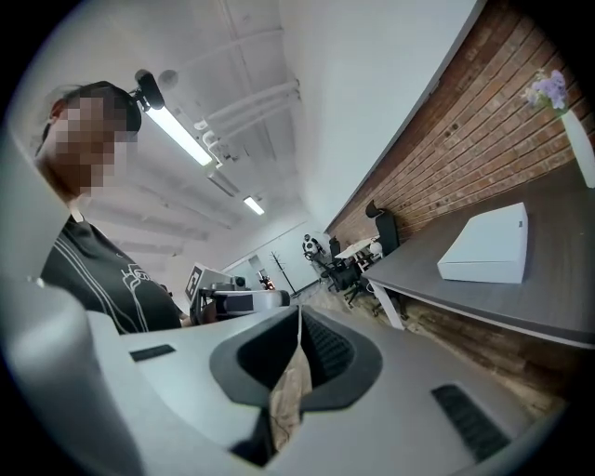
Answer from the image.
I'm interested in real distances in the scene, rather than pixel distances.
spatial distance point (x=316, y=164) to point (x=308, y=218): 289 cm
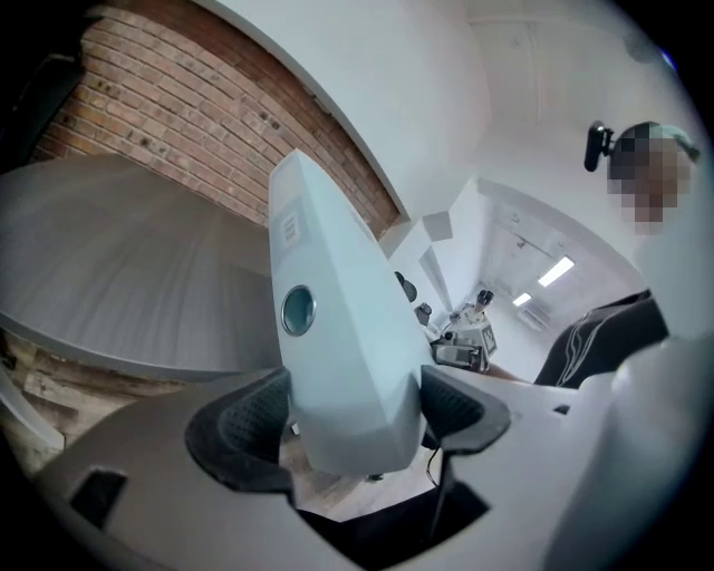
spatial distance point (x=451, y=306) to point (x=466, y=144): 365 cm
